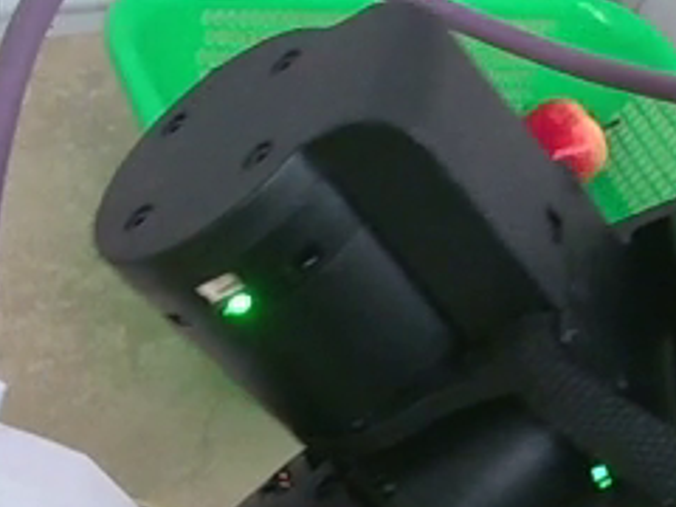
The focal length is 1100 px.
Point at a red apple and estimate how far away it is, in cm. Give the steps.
Pixel: (556, 119)
Edge pixels: (540, 105), (602, 167)
Apparent size = √((602 - 540)² + (167 - 105)²) = 88 px
Actual size ≈ 5.6 cm
Depth = focal length × actual size / apparent size = 1100 × 5.6 / 88 = 70.0 cm
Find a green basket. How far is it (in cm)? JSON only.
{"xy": [173, 26], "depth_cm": 59.1}
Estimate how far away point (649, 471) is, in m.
0.185
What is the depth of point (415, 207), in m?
0.176
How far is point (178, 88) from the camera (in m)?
0.610
